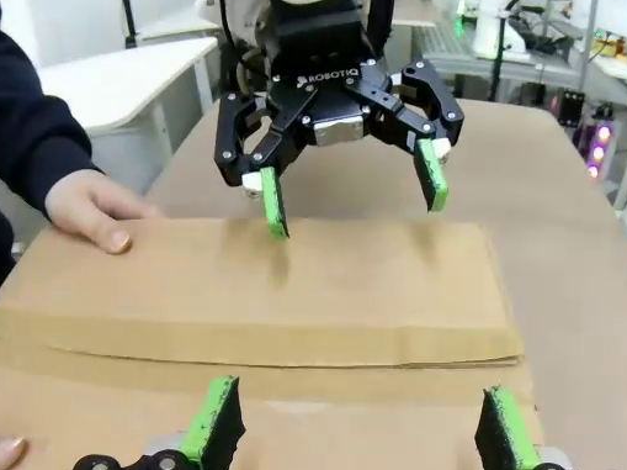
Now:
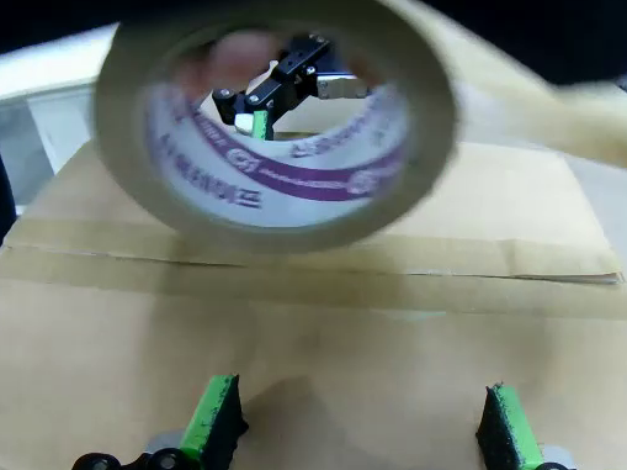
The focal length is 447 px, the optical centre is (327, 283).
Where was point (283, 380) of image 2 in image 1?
out of view
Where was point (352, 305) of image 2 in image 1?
hidden
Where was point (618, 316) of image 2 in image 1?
hidden
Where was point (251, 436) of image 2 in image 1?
out of view
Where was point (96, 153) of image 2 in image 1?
[53, 238]
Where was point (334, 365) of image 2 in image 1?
hidden
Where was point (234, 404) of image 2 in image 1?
on the gripper
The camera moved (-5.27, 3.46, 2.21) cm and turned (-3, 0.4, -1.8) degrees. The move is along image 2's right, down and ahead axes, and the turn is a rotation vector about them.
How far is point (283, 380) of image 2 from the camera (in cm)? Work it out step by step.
Match in image 1: out of view, so can't triangulate
Estimated depth ~ 15.2 cm
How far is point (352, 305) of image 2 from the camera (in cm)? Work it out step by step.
Match in image 1: hidden, so can't triangulate
Estimated depth ~ 17.6 cm
